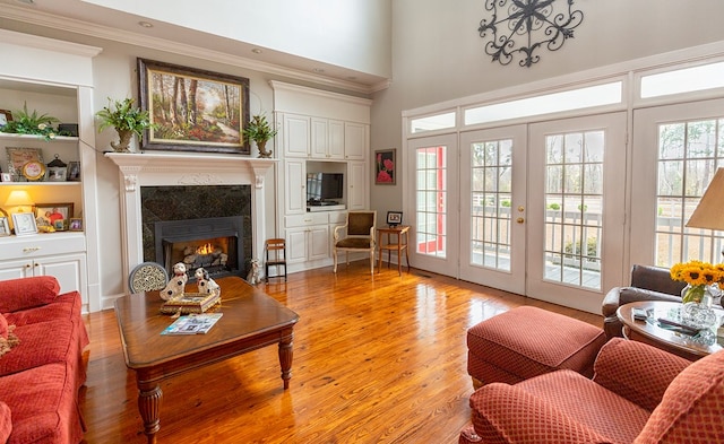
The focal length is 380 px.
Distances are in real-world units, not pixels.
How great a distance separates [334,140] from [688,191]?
429 centimetres

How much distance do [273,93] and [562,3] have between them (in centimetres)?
359

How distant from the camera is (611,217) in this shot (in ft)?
12.1

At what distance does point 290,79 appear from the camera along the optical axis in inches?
212

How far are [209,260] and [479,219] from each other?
3532 mm

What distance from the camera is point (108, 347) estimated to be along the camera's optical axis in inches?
121

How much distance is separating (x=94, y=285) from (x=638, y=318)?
4691 millimetres

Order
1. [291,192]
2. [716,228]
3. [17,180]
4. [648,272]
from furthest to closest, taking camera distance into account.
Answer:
1. [291,192]
2. [17,180]
3. [648,272]
4. [716,228]

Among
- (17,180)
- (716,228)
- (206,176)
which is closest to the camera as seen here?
(716,228)

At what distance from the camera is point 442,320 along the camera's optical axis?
3633 mm

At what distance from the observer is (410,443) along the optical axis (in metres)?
1.95

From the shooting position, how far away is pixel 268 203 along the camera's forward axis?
5285 millimetres

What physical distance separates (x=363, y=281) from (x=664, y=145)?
137 inches

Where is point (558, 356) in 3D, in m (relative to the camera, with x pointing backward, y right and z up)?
(-2.00, 1.04, -0.71)

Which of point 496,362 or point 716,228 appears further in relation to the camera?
point 496,362

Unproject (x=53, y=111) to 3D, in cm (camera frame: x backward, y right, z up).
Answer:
(-392, -319, 115)

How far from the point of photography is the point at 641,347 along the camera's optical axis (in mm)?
1654

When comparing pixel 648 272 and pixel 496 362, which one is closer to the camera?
pixel 496 362

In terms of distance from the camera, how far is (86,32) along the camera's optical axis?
151 inches

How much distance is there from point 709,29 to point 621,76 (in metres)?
0.64

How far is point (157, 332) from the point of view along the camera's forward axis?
2.18m

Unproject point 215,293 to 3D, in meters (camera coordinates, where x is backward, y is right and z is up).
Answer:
(-2.67, -1.03, -0.50)

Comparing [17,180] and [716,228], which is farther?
[17,180]
